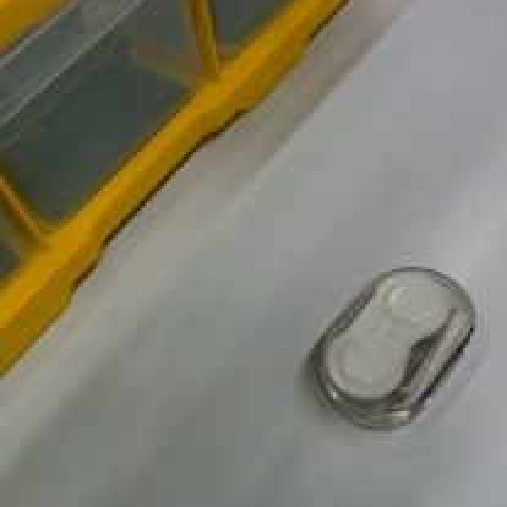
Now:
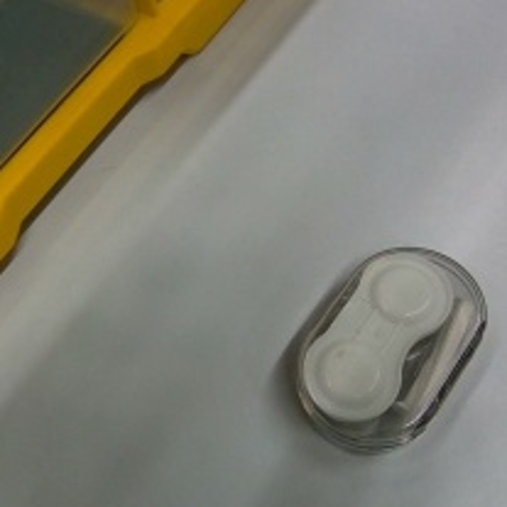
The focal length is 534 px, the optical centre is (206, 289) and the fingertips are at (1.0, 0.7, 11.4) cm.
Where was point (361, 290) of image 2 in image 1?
[375, 299]
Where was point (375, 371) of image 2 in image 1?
[384, 362]
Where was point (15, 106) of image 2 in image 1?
[107, 148]
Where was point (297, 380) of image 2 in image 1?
[322, 367]
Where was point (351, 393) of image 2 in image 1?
[364, 378]
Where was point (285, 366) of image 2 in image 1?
[313, 356]
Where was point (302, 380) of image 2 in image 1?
[326, 367]
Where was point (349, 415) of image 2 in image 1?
[361, 394]
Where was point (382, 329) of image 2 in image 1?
[391, 330]
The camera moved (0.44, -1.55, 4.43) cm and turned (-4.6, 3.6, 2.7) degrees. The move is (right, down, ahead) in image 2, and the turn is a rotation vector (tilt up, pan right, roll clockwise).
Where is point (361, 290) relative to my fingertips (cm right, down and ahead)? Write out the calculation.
Same point in image 1: (375, 299)
Lens distortion: small
Corrected for the turn = (375, 299) rotated by (4.6, -3.6, -2.7) degrees = (338, 249)
Disparity in y = 249 − 290 = -41 px
Pixels from centre = 249 − 289 = -40 px
Depth = (focal length × move down − pixels from centre × move ahead) / disparity = (534 × (-1.55) − (-40) × 4.43) / (-41) = (-827.7 − (-177.2)) / (-41) = -650.5 / (-41) = 15.9 cm
Right of the camera = (x − centre x) × depth / focal length = (361 − 206) × 15.9 / 534 = 4.6 cm
Down from the camera = (y − centre y) × depth / focal length = (290 − 289) × 15.9 / 534 = 0.0 cm
Offset = (right, down, depth) − fingertips = (4.6, 0.0, 15.9) − (1.0, 0.7, 11.4) = (3.6, -0.7, 4.5) cm
If I closed now, would that point be between the fingertips? no
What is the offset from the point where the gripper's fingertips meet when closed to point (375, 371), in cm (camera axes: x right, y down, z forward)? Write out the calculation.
Same point in image 1: (384, 362)
Lens distortion: small
Corrected for the turn = (384, 362) rotated by (4.6, -3.6, -2.7) degrees = (348, 310)
Disparity in y = 310 − 371 = -61 px
Pixels from centre = 310 − 289 = 21 px
Depth = (focal length × move down − pixels from centre × move ahead) / disparity = (534 × (-1.55) − 21 × 4.43) / (-61) = (-827.7 − 93.03) / (-61) = -920.73 / (-61) = 15.1 cm
Right of the camera = (x − centre x) × depth / focal length = (375 − 206) × 15.1 / 534 = 4.8 cm
Down from the camera = (y − centre y) × depth / focal length = (371 − 289) × 15.1 / 534 = 2.3 cm
Offset = (right, down, depth) − fingertips = (4.8, 2.3, 15.1) − (1.0, 0.7, 11.4) = (3.8, 1.6, 3.7) cm
If I closed now, would that point be between the fingertips? no
